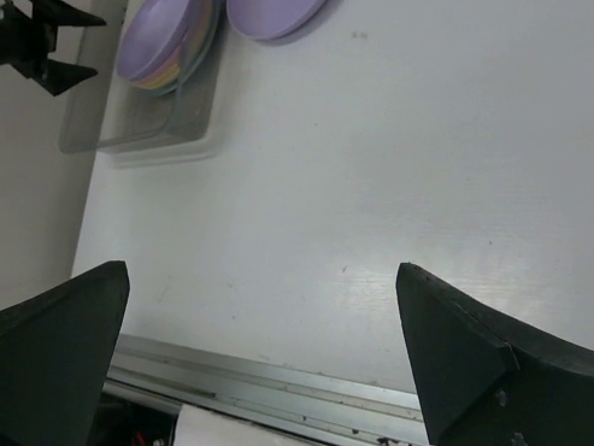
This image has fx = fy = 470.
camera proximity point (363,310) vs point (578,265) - point (578,265)
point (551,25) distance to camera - 42.2 centimetres
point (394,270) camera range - 46.0 centimetres
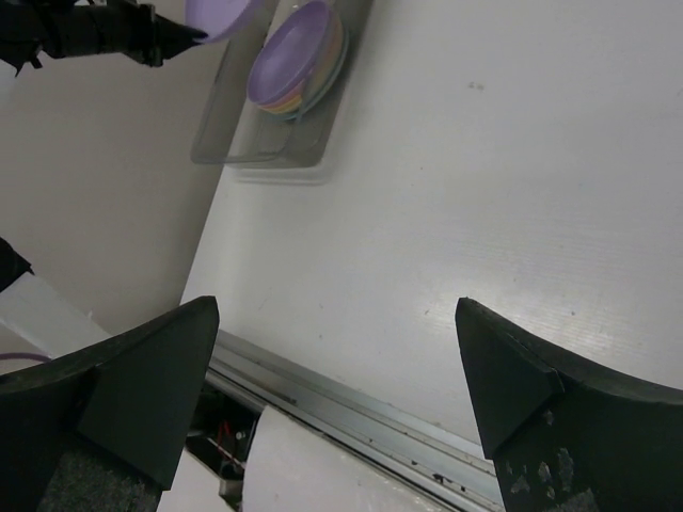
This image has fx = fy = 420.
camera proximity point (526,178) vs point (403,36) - point (526,178)
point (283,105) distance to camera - 66.8 centimetres
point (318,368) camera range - 53.5 centimetres
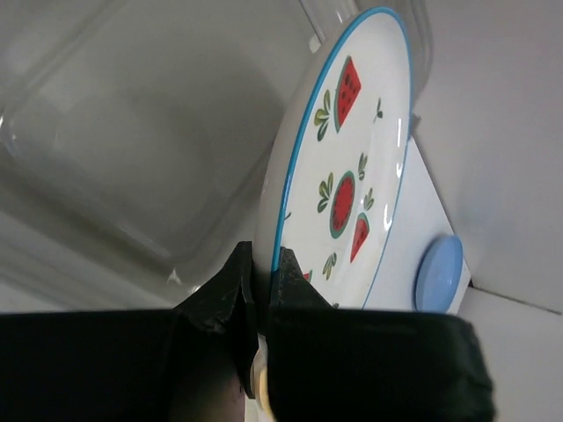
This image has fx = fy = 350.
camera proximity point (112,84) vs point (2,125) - point (2,125)
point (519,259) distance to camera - 74.7 centimetres
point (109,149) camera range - 25.5 centimetres
